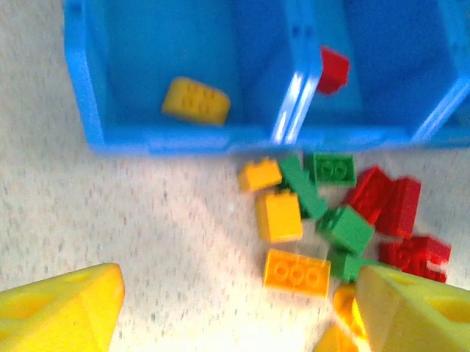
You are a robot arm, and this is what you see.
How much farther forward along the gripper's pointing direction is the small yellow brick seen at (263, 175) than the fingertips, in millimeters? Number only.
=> 166
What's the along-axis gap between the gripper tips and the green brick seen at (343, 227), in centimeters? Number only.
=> 15.4
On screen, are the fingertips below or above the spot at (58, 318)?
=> above
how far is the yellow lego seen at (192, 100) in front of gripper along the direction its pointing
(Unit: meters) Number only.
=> 0.202
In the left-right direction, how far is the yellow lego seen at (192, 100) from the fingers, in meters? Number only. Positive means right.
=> -0.045
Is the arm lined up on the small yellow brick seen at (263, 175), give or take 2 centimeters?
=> no
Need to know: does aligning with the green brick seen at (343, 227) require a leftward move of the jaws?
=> no
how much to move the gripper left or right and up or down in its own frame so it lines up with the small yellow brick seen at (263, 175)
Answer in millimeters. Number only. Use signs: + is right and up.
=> 21, -46
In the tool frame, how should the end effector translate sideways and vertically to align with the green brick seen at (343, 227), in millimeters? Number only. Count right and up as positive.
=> 99, -95
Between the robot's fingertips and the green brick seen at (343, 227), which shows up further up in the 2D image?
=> the green brick seen at (343, 227)
